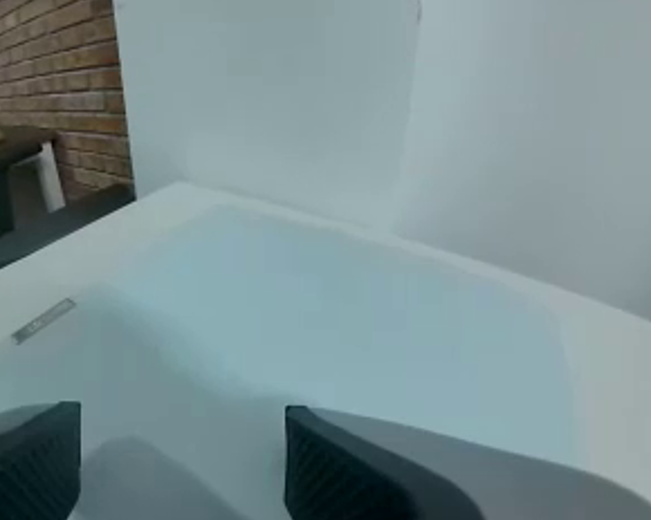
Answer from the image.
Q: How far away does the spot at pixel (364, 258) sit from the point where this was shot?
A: 13.4 inches
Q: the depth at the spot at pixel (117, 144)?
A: 28.4 inches
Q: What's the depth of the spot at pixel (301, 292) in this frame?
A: 11.1 inches
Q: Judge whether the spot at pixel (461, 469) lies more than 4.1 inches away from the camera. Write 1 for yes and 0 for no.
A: 0
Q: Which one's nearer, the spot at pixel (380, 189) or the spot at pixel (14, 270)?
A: the spot at pixel (14, 270)
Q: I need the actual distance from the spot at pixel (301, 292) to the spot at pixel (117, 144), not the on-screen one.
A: 29.1 inches
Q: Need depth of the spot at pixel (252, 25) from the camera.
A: 12.6 inches
